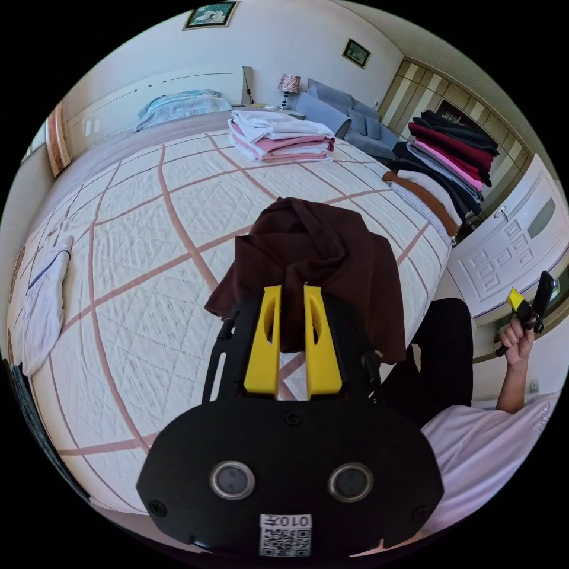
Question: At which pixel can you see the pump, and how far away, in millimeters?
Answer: I can't tell, because I don't see any pump.

